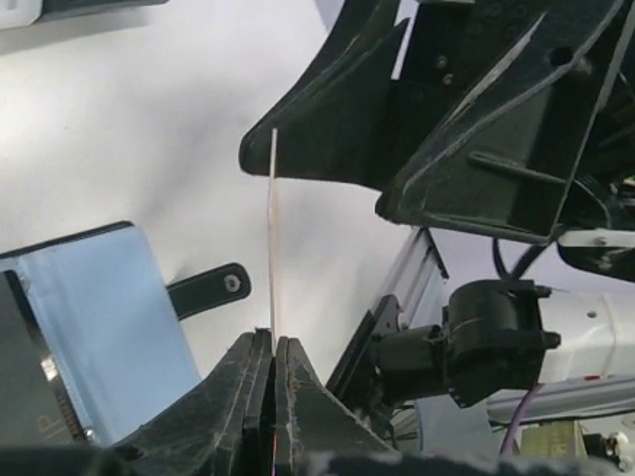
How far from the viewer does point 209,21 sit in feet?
1.47

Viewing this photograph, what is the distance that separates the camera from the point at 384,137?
0.845 feet

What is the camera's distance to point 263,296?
1.306 feet

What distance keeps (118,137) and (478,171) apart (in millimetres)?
212

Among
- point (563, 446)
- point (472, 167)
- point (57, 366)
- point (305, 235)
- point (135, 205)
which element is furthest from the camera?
point (563, 446)

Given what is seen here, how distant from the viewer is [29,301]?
0.23 metres

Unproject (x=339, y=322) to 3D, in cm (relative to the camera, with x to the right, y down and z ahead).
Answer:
(1.8, 7.3, 48.5)

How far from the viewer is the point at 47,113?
0.28 metres

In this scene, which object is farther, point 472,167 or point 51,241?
point 51,241

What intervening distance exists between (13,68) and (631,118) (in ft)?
0.97

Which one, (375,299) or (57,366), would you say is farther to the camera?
(375,299)

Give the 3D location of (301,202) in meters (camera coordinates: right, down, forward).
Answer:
(-0.014, -0.030, 0.491)

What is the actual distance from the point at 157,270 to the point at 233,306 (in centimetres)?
7.9

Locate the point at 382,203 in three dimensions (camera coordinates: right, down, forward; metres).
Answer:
(0.020, -0.010, 0.174)

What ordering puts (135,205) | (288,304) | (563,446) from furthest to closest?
1. (563,446)
2. (288,304)
3. (135,205)

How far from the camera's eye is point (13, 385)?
0.21 metres

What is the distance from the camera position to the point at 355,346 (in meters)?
0.49

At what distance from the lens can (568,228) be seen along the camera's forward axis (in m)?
0.31

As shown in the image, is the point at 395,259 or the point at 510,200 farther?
the point at 395,259

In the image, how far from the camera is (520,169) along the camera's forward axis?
0.21 metres

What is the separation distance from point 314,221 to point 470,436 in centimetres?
36.9

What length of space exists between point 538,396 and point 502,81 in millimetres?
677

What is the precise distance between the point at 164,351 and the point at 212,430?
21.5 cm
